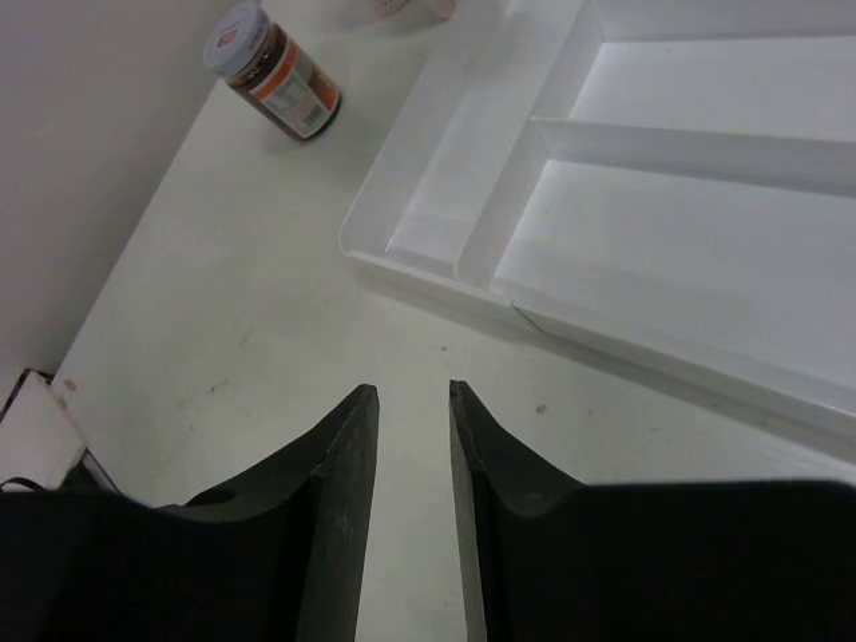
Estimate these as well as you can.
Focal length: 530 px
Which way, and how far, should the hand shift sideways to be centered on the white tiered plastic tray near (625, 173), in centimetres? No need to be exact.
11 right
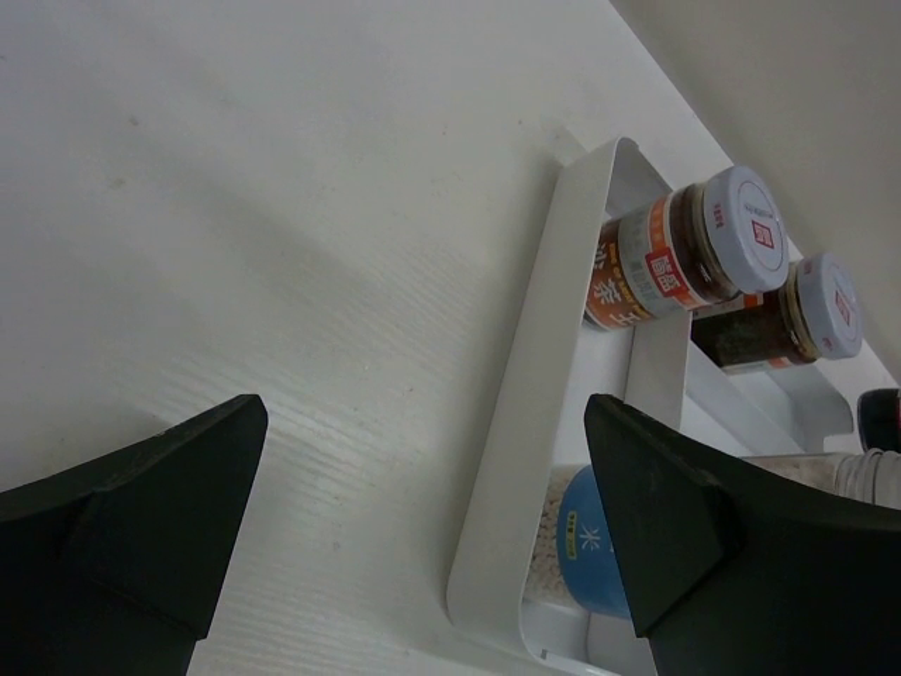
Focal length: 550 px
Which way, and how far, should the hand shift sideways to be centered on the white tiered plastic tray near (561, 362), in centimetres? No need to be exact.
6 right
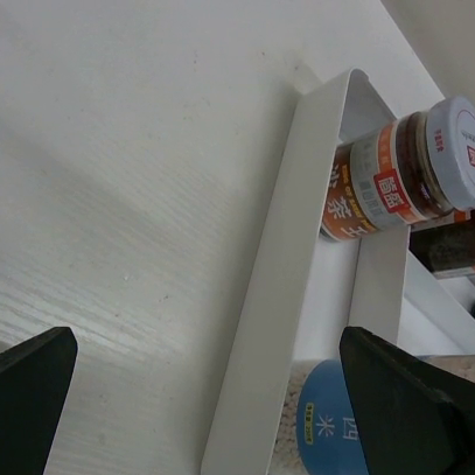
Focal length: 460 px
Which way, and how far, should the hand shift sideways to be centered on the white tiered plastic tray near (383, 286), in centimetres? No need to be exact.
11 right
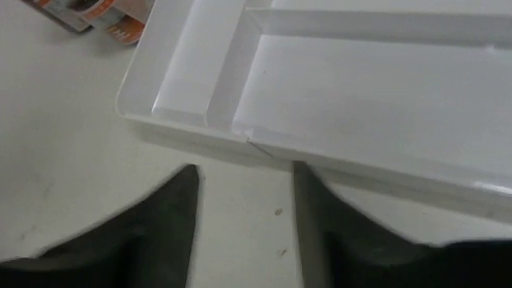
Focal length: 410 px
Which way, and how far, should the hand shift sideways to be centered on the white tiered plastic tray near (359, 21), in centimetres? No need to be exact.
8 right
